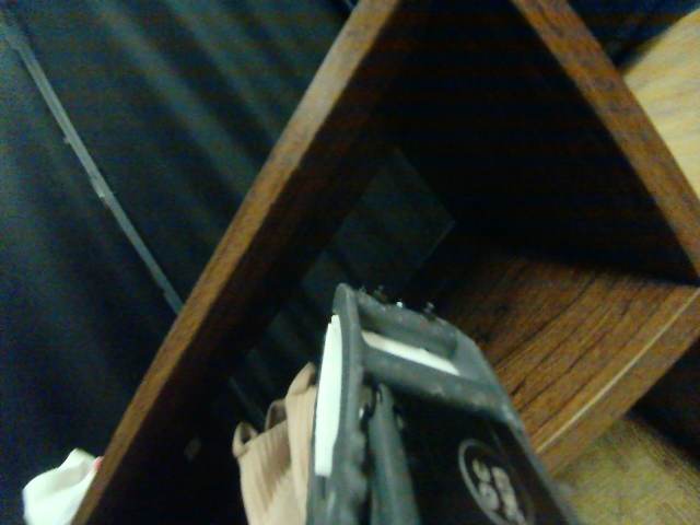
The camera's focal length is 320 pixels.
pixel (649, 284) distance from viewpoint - 14.4 centimetres.
